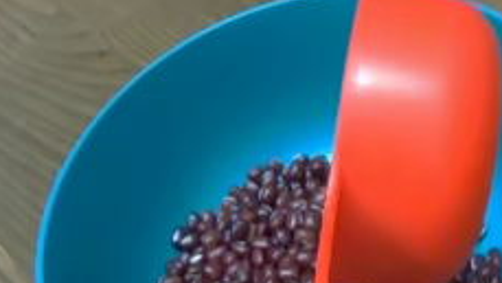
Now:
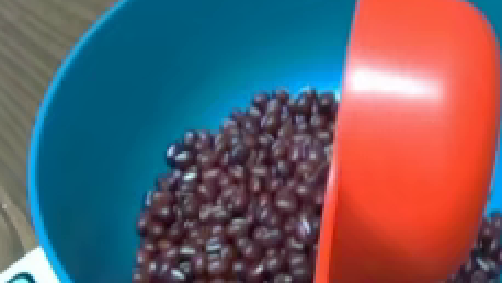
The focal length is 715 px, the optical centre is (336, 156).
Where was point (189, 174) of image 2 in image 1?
[196, 256]
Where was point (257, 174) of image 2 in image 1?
[259, 246]
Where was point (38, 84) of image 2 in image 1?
[53, 185]
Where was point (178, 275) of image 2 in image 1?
out of view
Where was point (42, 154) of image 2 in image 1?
[49, 264]
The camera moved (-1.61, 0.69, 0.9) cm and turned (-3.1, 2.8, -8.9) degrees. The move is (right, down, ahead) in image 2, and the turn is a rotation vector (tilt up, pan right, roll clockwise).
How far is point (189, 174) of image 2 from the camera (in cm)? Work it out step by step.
Match in image 1: (196, 256)
Lens distortion: small
With the camera's turn undone = (196, 256) rotated by (3.1, -2.8, 8.9) degrees = (149, 192)
Disparity in x = 149 - 189 = -40 px
Pixels from centre = 149 - 336 = -187 px
Depth = (focal length × move right - pixels from centre × move ahead) / disparity = (715 × (-1.61) - (-187) × 0.9) / (-40) = (-1151.15 - (-168.3)) / (-40) = -982.85 / (-40) = 24.6 cm
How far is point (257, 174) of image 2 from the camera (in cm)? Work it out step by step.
Match in image 1: (259, 246)
Lens distortion: small
With the camera's turn undone = (259, 246) rotated by (3.1, -2.8, 8.9) degrees = (214, 192)
Disparity in x = 214 - 257 = -43 px
Pixels from centre = 214 - 336 = -122 px
Depth = (focal length × move right - pixels from centre × move ahead) / disparity = (715 × (-1.61) - (-122) × 0.9) / (-43) = (-1151.15 - (-109.8)) / (-43) = -1041.35 / (-43) = 24.2 cm
